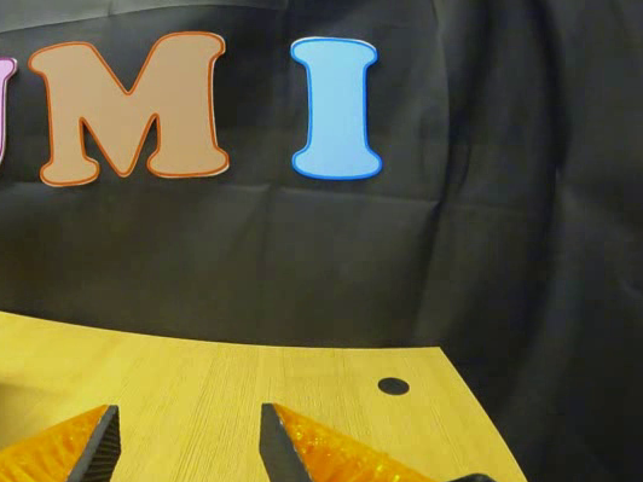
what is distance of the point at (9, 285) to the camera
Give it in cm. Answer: 63.1 cm.
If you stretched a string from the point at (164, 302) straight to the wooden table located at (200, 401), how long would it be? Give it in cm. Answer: 24.6 cm.
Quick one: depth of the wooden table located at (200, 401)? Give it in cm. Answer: 49.0 cm.
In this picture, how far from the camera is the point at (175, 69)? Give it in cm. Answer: 56.5 cm.
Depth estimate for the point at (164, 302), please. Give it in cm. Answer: 66.3 cm.
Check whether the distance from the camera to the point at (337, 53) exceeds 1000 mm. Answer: No.
